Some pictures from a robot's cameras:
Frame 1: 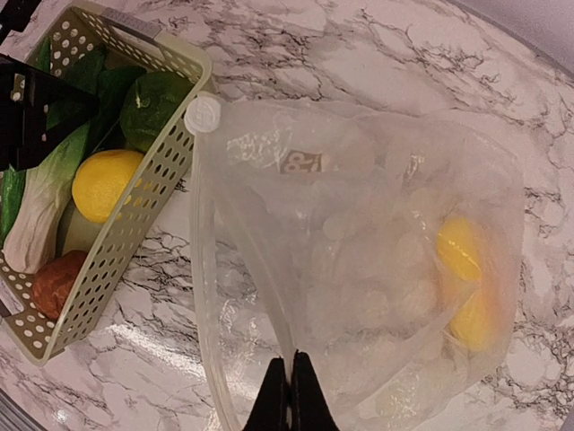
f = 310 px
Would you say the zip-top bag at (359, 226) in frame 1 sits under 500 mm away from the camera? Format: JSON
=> {"estimate": true}
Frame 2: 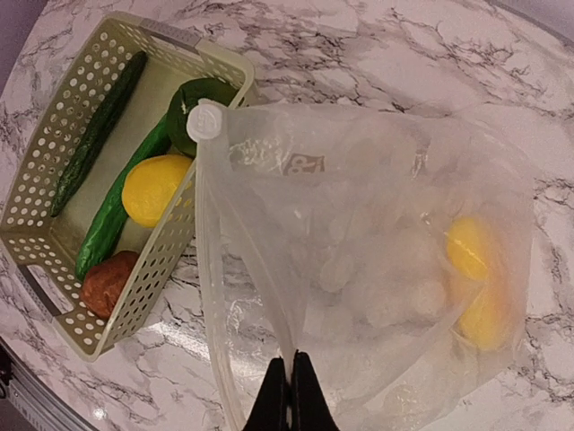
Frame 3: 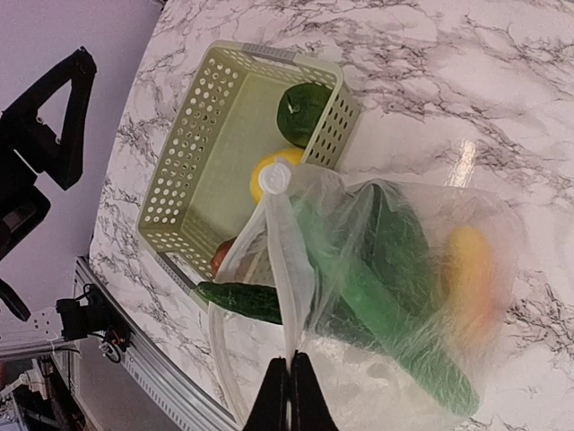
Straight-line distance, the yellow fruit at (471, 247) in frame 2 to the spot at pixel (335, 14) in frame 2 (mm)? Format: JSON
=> {"estimate_mm": 272}
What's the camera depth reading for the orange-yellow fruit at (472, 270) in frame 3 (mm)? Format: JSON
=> {"estimate_mm": 258}
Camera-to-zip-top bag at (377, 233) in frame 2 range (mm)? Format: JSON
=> {"estimate_mm": 256}
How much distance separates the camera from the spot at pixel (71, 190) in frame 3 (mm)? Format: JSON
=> {"estimate_mm": 664}
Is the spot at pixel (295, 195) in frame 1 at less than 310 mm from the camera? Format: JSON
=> {"estimate": true}
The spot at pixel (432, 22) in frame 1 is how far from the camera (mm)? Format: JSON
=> {"estimate_mm": 271}
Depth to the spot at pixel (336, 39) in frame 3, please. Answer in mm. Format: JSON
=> {"estimate_mm": 356}
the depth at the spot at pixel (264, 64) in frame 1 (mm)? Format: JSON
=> {"estimate_mm": 278}
